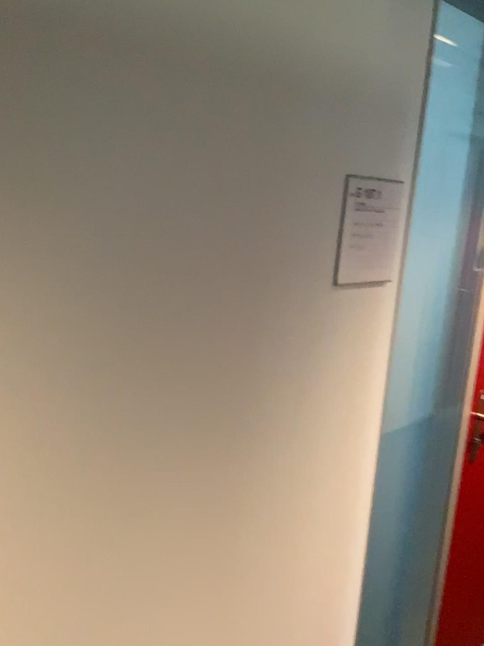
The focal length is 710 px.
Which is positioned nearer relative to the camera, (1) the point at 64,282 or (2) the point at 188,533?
(1) the point at 64,282

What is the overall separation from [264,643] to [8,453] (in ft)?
2.72

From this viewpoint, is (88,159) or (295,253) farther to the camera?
(295,253)

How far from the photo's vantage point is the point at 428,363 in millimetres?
2034

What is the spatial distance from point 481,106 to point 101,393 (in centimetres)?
141

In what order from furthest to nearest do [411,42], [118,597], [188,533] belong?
1. [411,42]
2. [188,533]
3. [118,597]

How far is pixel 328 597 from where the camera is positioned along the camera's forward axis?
164 centimetres

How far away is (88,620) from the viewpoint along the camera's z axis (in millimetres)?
1059

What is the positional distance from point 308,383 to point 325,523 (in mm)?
361

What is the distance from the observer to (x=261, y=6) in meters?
1.12

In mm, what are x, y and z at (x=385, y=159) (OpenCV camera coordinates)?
(289, -329, 1454)

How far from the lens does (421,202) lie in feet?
6.29

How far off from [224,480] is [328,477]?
355 millimetres

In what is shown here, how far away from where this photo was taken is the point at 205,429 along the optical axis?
1198mm

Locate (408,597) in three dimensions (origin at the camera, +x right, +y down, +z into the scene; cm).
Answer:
(51, 85, 219)

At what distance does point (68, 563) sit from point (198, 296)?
0.45 meters

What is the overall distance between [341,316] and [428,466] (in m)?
0.83

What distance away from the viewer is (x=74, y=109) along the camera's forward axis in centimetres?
89

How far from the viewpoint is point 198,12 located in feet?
3.35

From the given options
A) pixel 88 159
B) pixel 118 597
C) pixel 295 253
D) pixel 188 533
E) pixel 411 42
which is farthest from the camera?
pixel 411 42

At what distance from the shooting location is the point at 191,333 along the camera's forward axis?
3.70 feet

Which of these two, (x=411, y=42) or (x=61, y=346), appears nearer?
(x=61, y=346)

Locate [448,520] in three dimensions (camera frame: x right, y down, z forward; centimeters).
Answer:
(61, 59, 211)
